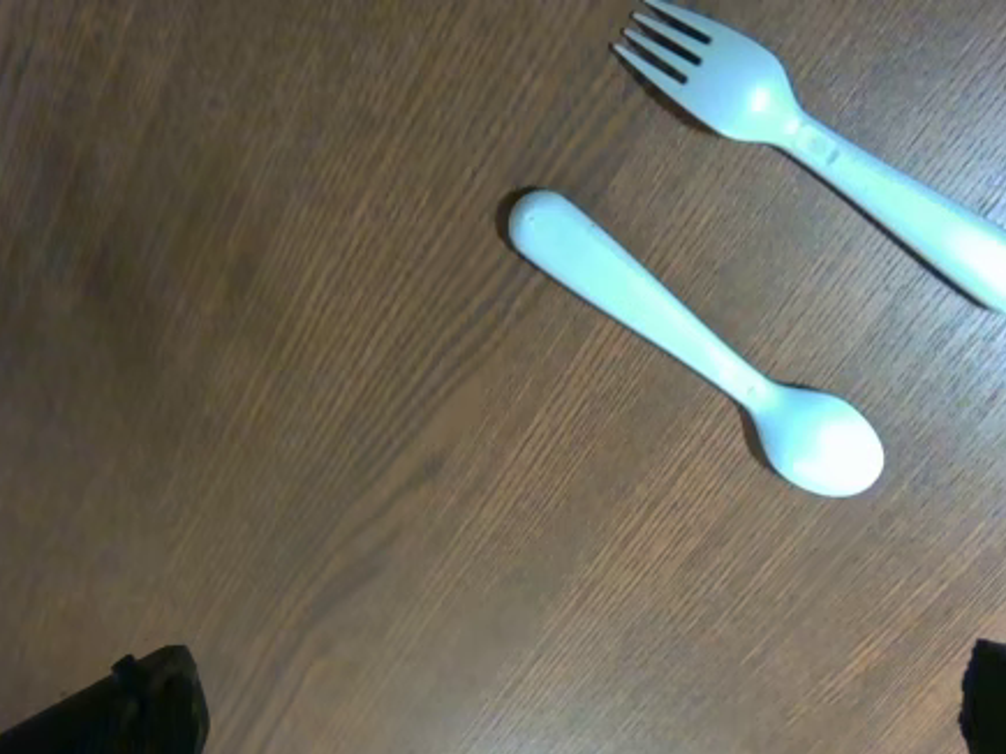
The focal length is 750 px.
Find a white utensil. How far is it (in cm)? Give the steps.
Position in the image: (819, 440)
Opposite edges: (511, 219), (872, 481)
Size in pixels = sqrt((872 - 511)^2 + (481 - 219)^2) = 446 px
Physical size: about 15.5 cm
Distance from the camera = focal length * physical size / size in pixels = 750 * 15.5 / 446 = 26.1 cm
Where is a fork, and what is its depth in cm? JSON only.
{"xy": [727, 84], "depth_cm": 21.8}
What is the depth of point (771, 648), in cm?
29.9
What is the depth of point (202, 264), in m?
0.249
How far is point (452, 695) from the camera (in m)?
0.309
